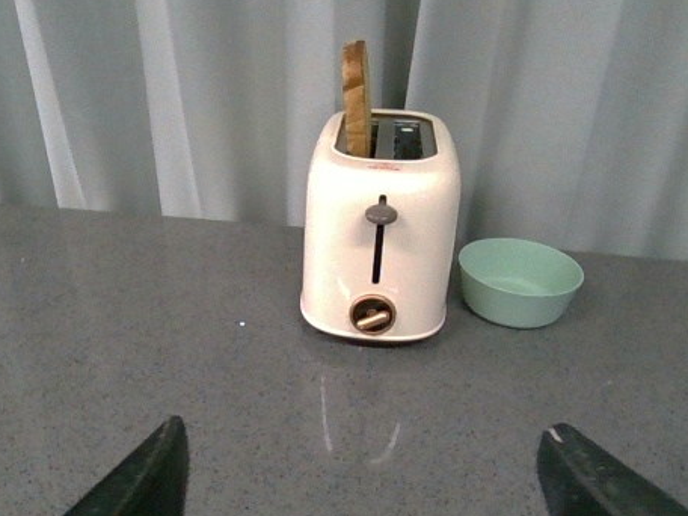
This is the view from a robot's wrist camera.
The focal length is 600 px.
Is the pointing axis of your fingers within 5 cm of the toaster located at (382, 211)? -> Nope
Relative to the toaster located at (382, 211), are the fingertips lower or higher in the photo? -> Lower
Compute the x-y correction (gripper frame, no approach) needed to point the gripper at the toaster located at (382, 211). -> 4.8 cm right, 8.8 cm down
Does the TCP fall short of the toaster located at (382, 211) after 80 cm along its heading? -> Nope
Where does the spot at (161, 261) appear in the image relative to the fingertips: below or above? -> Above
